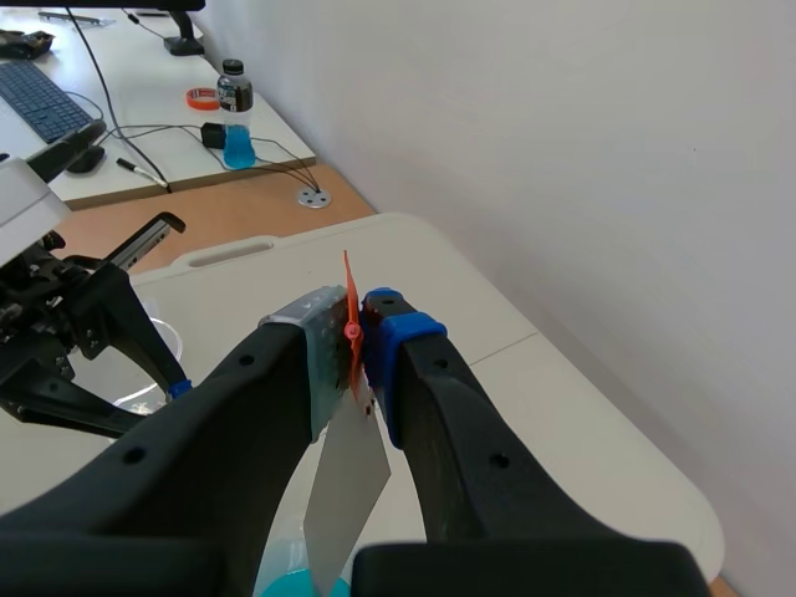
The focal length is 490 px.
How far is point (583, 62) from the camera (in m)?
0.579
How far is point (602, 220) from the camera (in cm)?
62.4
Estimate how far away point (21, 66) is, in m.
1.204
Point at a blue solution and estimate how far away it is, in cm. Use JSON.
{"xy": [239, 152], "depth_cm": 106.4}
